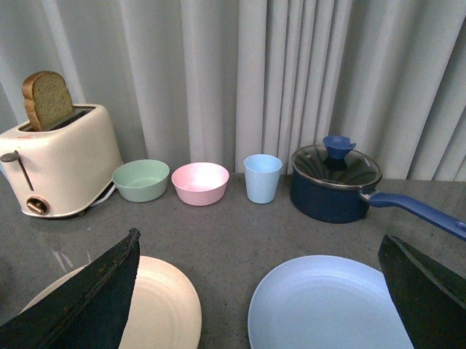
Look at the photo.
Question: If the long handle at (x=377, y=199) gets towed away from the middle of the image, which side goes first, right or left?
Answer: right

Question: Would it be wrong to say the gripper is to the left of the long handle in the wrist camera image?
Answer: no

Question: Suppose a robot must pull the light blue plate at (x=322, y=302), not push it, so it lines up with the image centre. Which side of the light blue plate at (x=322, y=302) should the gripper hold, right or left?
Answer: left

